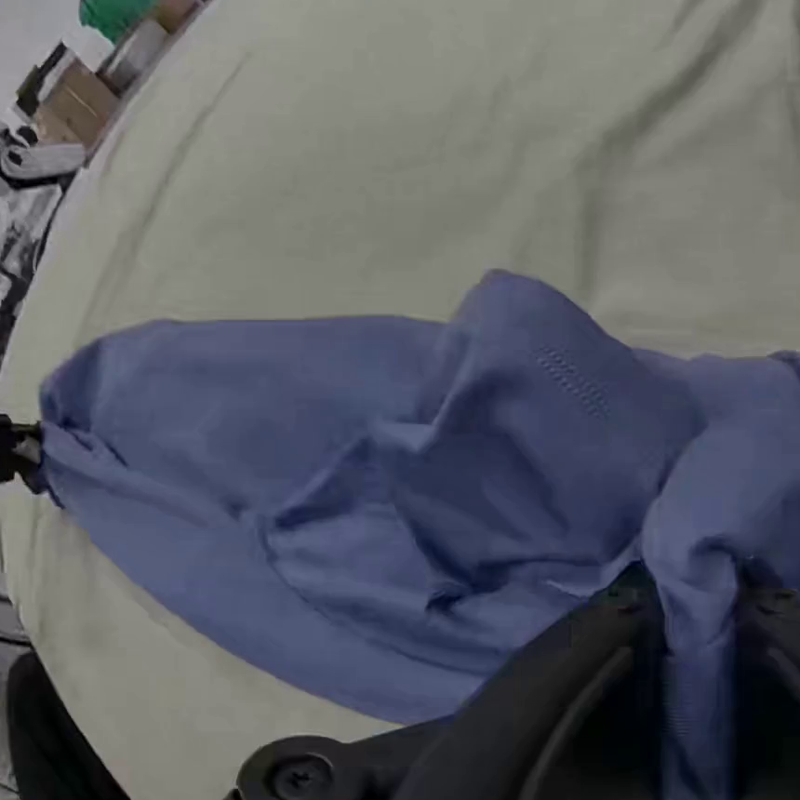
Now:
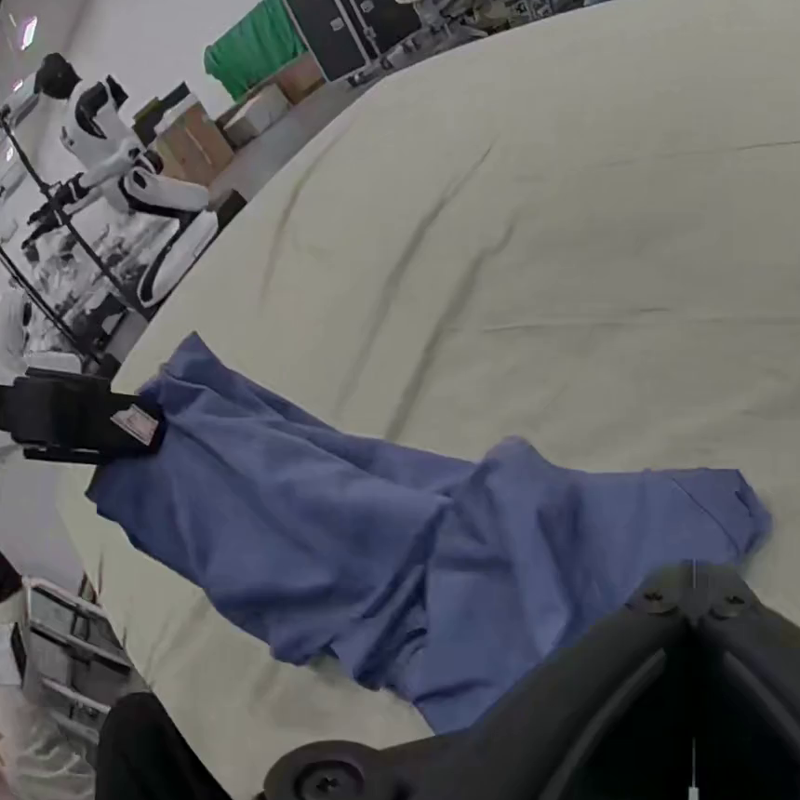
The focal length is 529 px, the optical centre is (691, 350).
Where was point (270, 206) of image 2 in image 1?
[107, 153]
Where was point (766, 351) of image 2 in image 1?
[378, 202]
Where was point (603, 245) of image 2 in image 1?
[294, 119]
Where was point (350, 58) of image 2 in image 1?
out of view
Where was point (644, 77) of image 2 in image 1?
out of view
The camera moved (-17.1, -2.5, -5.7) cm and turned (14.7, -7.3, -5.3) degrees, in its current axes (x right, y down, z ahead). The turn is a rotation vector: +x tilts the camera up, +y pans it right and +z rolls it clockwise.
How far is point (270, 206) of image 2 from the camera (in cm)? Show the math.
In image 1: (107, 153)
Lens distortion: too large to triangulate
Depth ≈ 84.2 cm
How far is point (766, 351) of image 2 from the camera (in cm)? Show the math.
In image 1: (378, 202)
Lens distortion: too large to triangulate
Depth ≈ 32.5 cm
